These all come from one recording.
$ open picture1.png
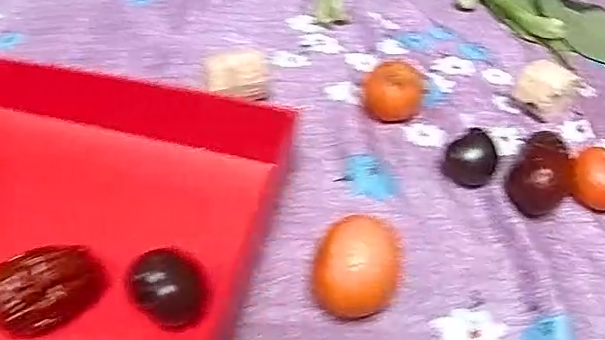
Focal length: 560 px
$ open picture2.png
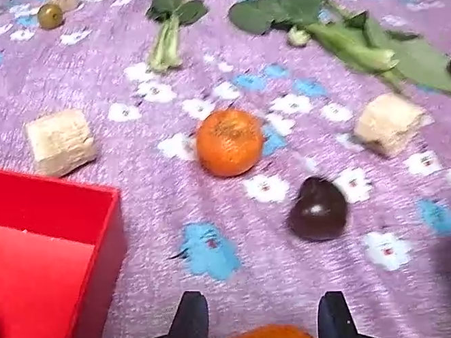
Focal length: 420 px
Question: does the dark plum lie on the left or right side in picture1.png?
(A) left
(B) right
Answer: (A) left

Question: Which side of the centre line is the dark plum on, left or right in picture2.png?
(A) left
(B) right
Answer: (B) right

